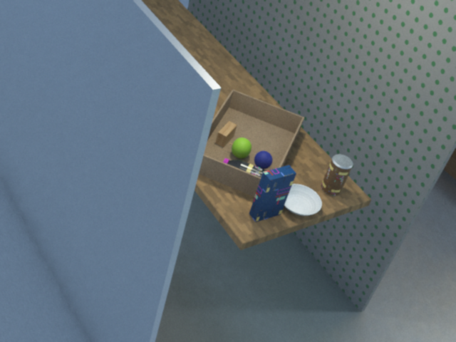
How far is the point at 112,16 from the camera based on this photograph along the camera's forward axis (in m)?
1.77

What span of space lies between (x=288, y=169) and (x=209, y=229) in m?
1.08

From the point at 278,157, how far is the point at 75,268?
0.80 metres

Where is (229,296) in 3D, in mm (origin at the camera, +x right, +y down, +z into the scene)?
(7, 489, 2783)

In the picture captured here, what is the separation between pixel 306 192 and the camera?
218.3 centimetres

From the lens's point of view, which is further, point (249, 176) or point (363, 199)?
point (363, 199)

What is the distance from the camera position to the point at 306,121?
2.88 meters

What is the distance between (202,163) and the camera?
2134mm

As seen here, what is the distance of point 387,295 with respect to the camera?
2.97 metres

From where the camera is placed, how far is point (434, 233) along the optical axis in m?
3.33

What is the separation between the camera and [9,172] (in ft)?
9.34

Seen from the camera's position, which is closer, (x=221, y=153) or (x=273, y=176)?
(x=273, y=176)

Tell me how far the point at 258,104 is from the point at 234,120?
99mm

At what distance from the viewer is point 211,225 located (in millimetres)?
3047

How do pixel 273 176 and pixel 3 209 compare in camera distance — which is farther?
pixel 3 209

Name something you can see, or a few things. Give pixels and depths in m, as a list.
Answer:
- ball [263,159]: 2.157 m
- can [336,174]: 2.165 m

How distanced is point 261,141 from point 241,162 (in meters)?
0.21

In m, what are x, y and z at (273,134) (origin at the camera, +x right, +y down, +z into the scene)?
(0.152, -0.123, 2.390)
